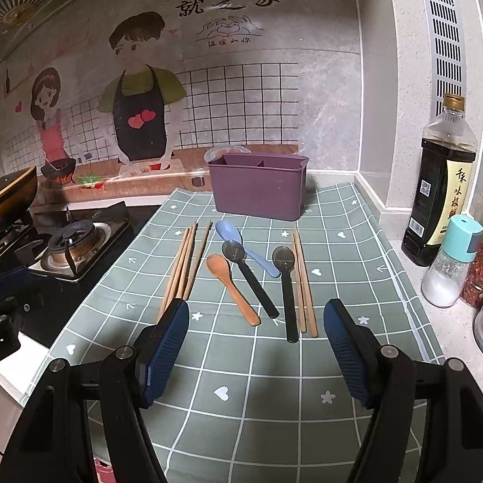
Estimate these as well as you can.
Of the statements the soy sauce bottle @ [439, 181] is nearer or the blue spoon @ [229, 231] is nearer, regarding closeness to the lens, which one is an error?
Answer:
the blue spoon is nearer
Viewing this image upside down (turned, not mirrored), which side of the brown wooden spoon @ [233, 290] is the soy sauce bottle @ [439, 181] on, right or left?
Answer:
left
